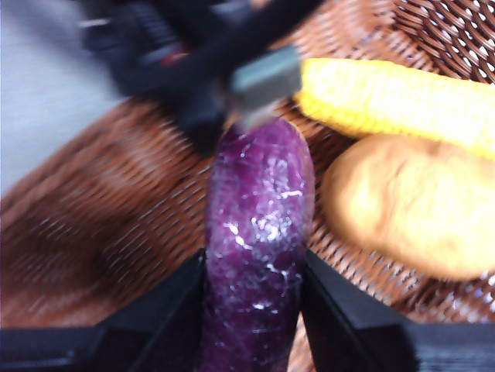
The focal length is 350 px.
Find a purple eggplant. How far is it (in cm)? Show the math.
Position in the image: (259, 241)
Edge pixels: (206, 242), (305, 248)
Size in pixels = √((305 - 206)² + (248 - 242)²) = 99 px
Physical size ≈ 2.9 cm
Distance from the camera = focal length · physical size / size in pixels = 350 · 2.9 / 99 = 10.3 cm
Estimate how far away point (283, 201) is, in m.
0.097
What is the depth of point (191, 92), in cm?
13.9
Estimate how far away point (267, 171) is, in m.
0.098
